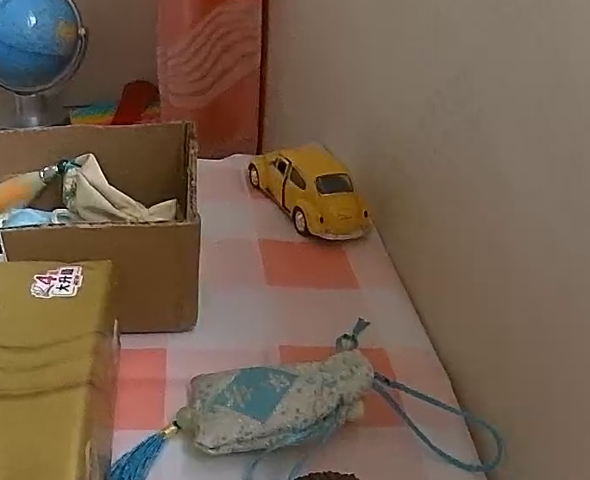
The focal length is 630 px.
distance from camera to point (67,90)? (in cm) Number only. 125
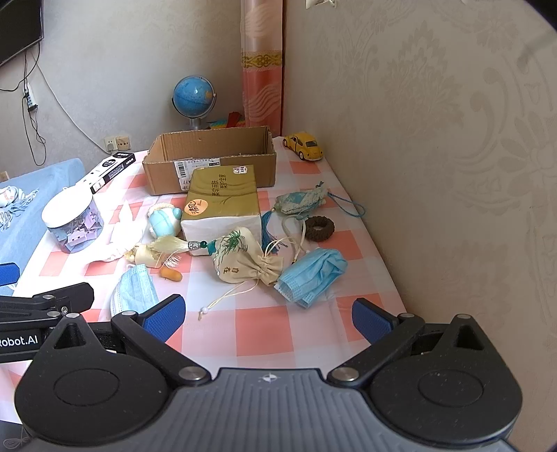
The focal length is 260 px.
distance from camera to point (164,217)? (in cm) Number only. 33
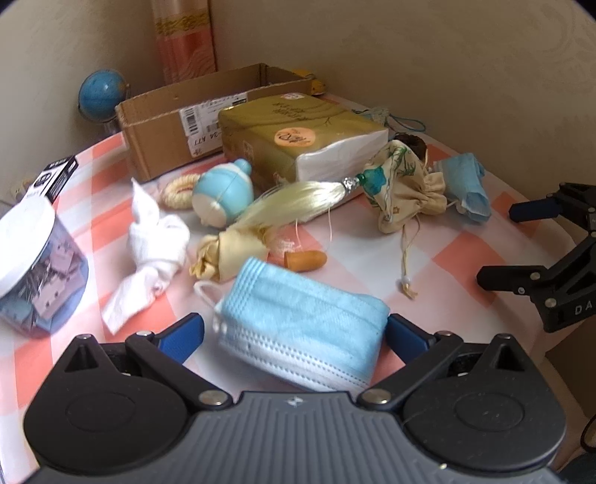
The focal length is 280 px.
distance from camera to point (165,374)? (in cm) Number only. 7
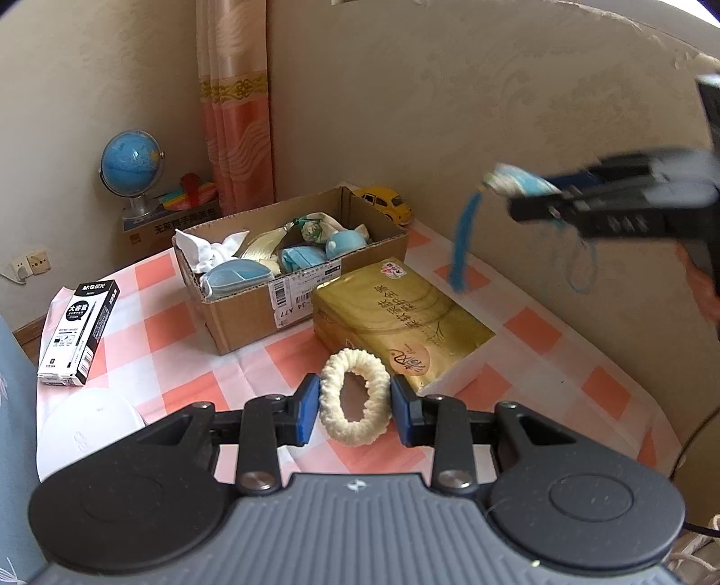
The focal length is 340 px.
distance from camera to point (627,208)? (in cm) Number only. 12
